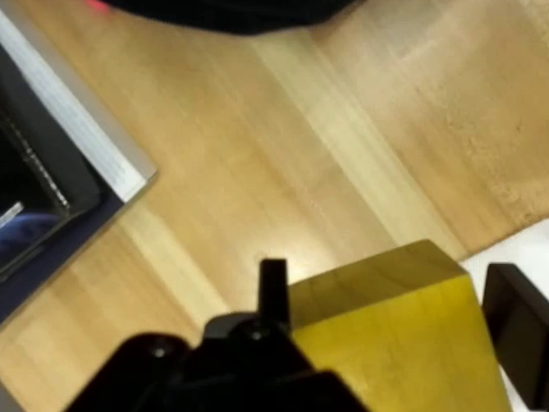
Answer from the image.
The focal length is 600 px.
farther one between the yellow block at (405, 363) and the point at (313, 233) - The point at (313, 233).
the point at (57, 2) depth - 12.8 inches.
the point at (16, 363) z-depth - 16.8 inches.
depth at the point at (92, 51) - 12.9 inches.
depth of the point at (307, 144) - 11.9 inches.
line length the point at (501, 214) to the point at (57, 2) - 9.9 inches.
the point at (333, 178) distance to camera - 11.9 inches.
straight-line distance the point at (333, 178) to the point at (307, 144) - 0.9 inches.
